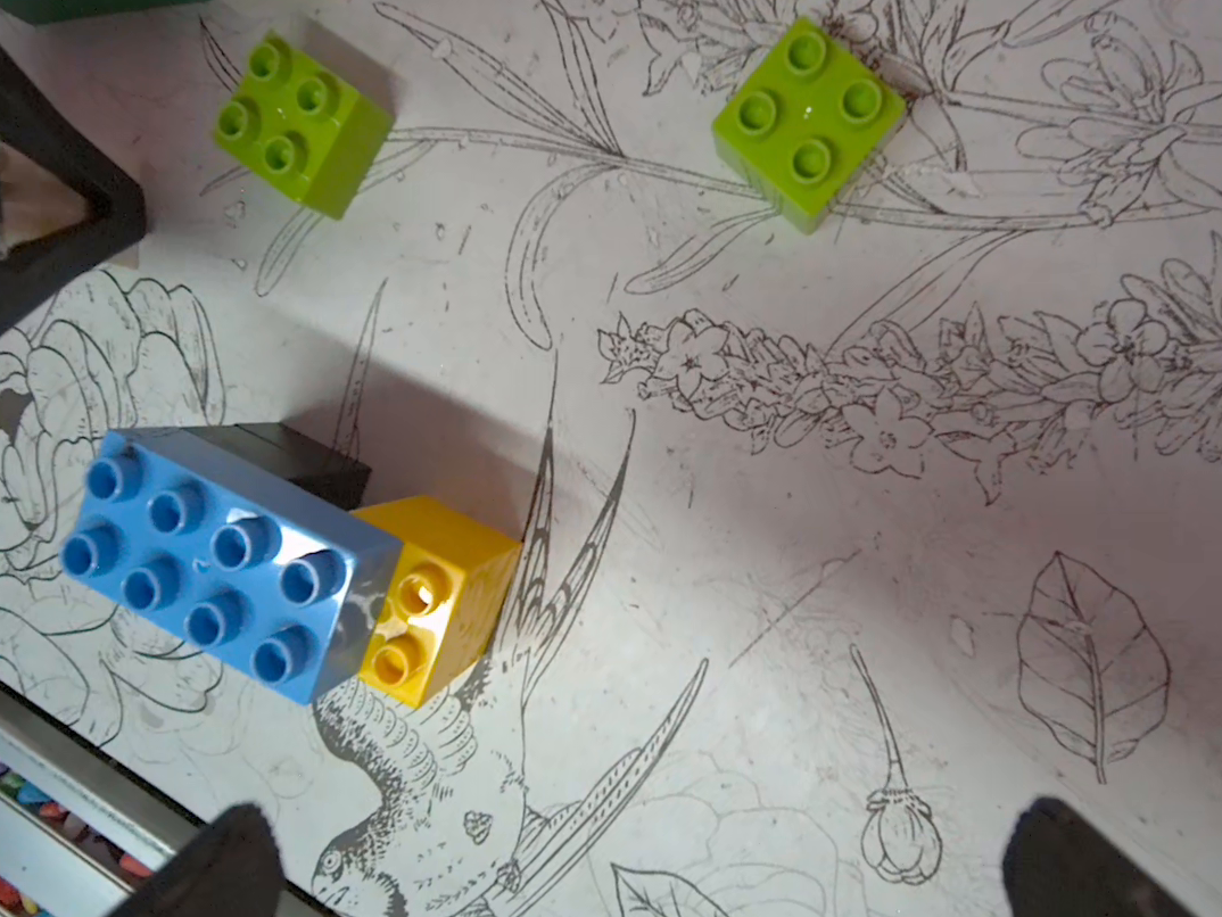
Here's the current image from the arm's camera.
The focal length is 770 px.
The lime lego brick at (807, 121) is fixed in place; which horizontal direction should the long blue eight-stud brick at (238, 561) be shifted to reach it? right
In the picture, does the path from the lime lego brick at (807, 121) to the long blue eight-stud brick at (238, 561) go down or up? down
Does the lime lego brick at (807, 121) come in wider than 0.06 meters? No.
